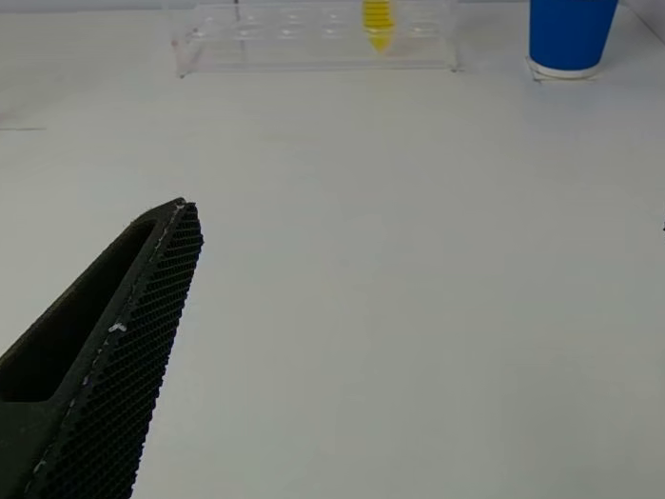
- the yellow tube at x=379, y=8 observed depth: 50 centimeters
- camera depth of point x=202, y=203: 38 centimeters
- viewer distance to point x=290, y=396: 27 centimeters
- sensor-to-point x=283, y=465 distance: 24 centimeters
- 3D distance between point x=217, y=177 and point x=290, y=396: 18 centimeters
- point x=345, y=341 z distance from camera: 29 centimeters
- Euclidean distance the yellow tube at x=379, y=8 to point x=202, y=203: 23 centimeters
